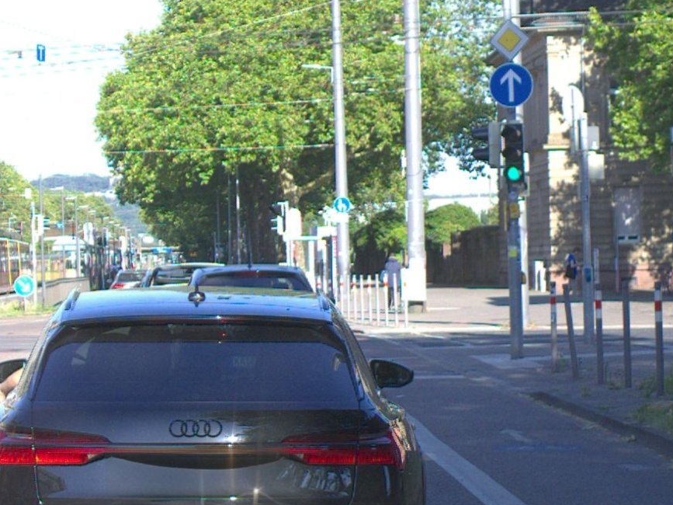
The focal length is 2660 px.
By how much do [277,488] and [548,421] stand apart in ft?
47.1

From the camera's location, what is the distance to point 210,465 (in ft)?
32.6

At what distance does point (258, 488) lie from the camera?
9.80 meters

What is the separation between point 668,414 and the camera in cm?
2242

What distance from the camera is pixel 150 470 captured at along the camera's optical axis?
9.77 m

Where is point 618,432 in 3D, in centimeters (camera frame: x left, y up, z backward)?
(-241, -153, -2287)

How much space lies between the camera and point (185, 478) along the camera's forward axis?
979 cm

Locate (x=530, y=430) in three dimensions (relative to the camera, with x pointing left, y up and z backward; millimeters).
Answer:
(-1676, -1531, -23076)

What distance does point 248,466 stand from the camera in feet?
32.5

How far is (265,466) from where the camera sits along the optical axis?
32.5 ft

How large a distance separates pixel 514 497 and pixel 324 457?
7438mm

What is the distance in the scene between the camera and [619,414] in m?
24.1

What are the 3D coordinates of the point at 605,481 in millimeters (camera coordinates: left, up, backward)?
(-1825, -1542, -18134)

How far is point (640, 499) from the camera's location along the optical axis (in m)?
16.8

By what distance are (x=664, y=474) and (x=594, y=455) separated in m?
1.55

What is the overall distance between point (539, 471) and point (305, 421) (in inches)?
363

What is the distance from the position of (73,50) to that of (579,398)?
80.9 feet

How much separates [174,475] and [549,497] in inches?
286
